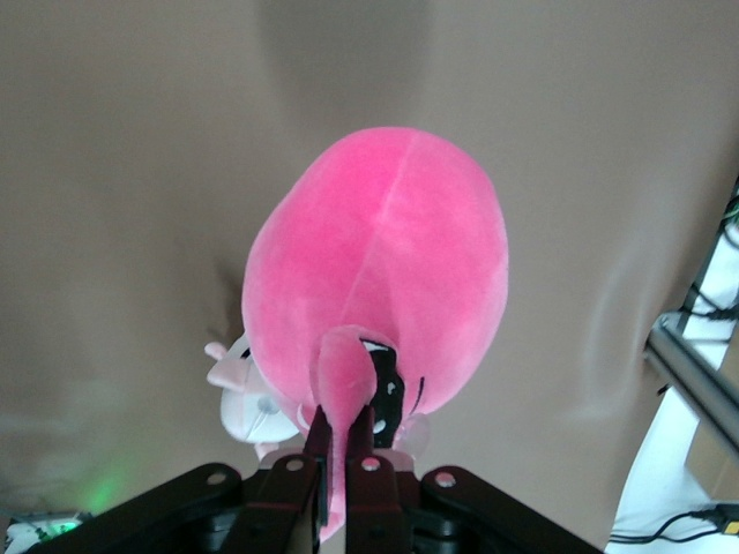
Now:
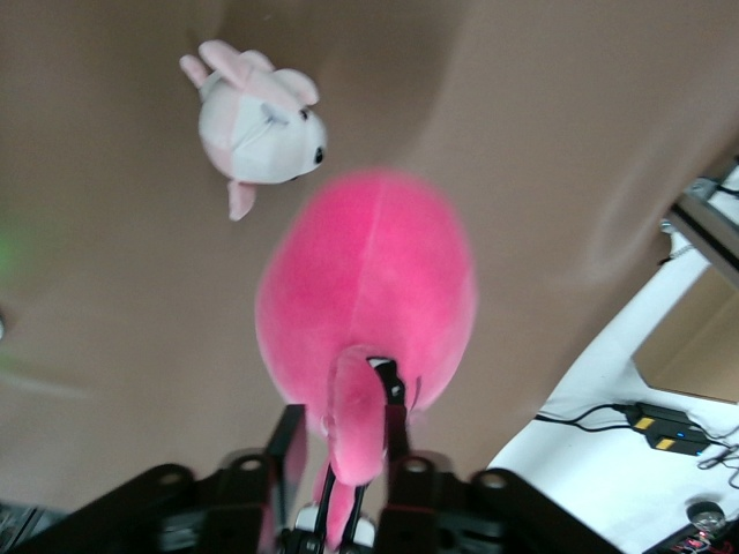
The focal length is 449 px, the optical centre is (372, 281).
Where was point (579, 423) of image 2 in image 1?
[662, 534]
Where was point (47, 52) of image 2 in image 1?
[123, 360]
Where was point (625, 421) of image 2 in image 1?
[712, 526]
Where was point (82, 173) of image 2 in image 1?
[160, 428]
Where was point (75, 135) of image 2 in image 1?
[150, 405]
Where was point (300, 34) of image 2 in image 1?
hidden
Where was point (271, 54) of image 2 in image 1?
hidden
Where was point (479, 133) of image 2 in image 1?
hidden
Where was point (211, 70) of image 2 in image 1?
[231, 348]
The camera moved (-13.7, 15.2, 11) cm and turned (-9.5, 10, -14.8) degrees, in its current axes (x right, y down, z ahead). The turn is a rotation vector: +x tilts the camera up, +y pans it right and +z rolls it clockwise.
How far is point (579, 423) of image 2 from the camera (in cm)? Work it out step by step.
Match in image 1: (662, 534)
Lens distortion: small
Without the rotation = (662, 534) rotated by (9.5, -10, 14.8) degrees = (492, 475)
Disparity in x = 492 - 579 = -87 px
Pixels from centre = 492 - 372 = 120 px
Depth = (focal length × move right - pixels from centre × move ahead) / disparity = (449 × (-13.7) - 120 × 11) / (-87) = (-6151.3 - 1320) / (-87) = -7471.3 / (-87) = 85.9 cm
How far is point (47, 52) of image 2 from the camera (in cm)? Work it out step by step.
Match in image 1: (123, 360)
Lens distortion: small
Without the rotation = (123, 360) rotated by (9.5, -10, 14.8) degrees = (6, 206)
Disparity in y = 206 - 52 = 154 px
Pixels from centre = 206 - 281 = -75 px
Depth = (focal length × move down - pixels from centre × move ahead) / disparity = (449 × 15.2 - (-75) × 11) / 154 = (6824.8 - (-825)) / 154 = 7649.8 / 154 = 49.7 cm
